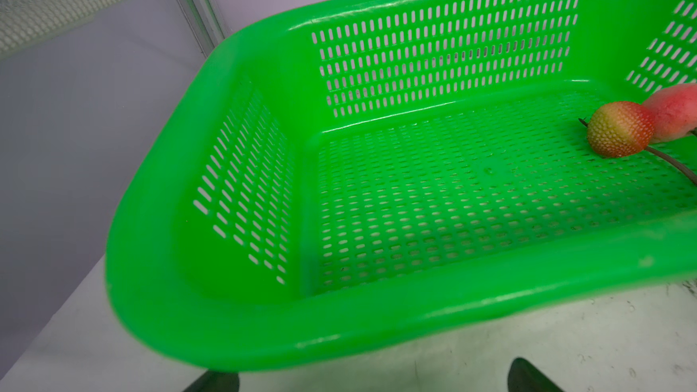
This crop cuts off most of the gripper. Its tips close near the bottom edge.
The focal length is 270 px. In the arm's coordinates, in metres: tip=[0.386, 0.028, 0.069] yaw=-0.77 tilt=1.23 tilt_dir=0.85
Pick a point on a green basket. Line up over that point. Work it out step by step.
Green basket: at (372, 192)
Where the gripper would land: (373, 377)
Gap right in the picture ≈ -0.005 m
Gap up in the picture ≈ 0.137 m
Picture right, in the arm's axes = (cos(yaw), sin(yaw)) = (cos(-0.77), sin(-0.77)) = (0.718, -0.696)
Picture up, in the arm's axes = (-sin(yaw), cos(yaw)) = (0.696, 0.718)
Move = gap right × picture right + gap up × picture up = -0.005 × (0.718, -0.696) + 0.137 × (0.696, 0.718) = (0.092, 0.102) m
Goal = tip + move = (0.386, 0.028) + (0.092, 0.102) = (0.478, 0.130) m
Length of the move = √(0.092² + 0.102²) = 0.137 m
Lined up before the move (within 0.02 m)? 0.137 ≥ 0.02, so no
